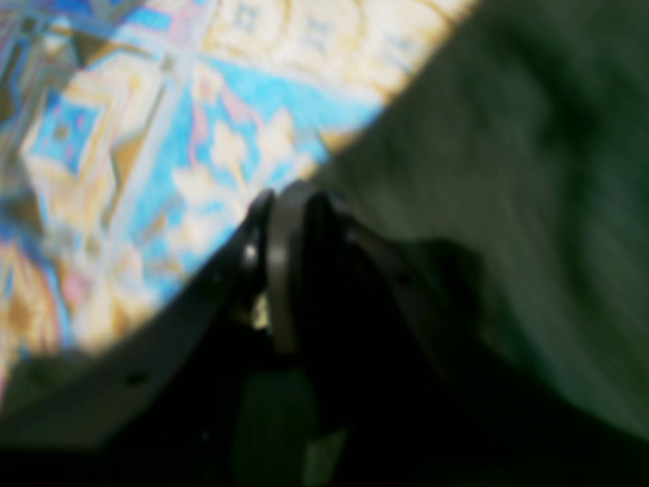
Report the depth value at point (350, 148).
Options: 5.4 centimetres | 11.4 centimetres
-> 11.4 centimetres
From the camera, how far is point (359, 16)?
Options: 11.4 centimetres | 23.8 centimetres | 49.7 centimetres | 5.5 centimetres
-> 11.4 centimetres
Given point (575, 36) and point (112, 17), return the one farther from the camera.
Options: point (575, 36) | point (112, 17)
-> point (112, 17)
What's the straight distance from point (575, 36) over to point (359, 16)?
Options: 5.7 centimetres | 2.7 centimetres
-> 5.7 centimetres
how far between point (640, 188) and point (233, 257)
Options: 20.9 centimetres | 9.9 centimetres
-> 9.9 centimetres
